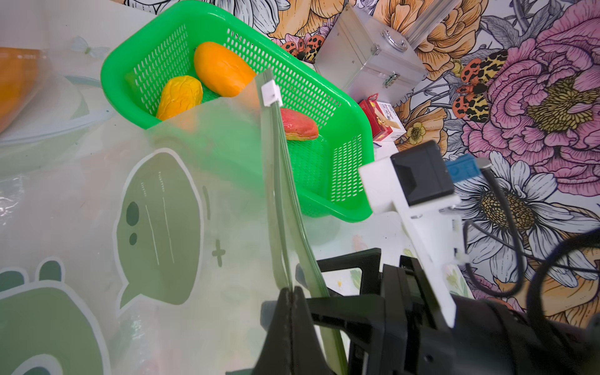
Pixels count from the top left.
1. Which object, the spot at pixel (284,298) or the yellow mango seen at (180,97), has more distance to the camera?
yellow mango seen at (180,97)
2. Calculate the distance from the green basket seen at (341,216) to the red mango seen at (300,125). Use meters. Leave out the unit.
0.193
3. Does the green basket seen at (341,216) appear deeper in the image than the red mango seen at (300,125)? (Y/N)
N
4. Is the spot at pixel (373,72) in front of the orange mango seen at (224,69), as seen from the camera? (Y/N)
N
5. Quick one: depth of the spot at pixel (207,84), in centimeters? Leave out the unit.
36.6
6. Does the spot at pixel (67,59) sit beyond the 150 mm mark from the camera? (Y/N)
Y
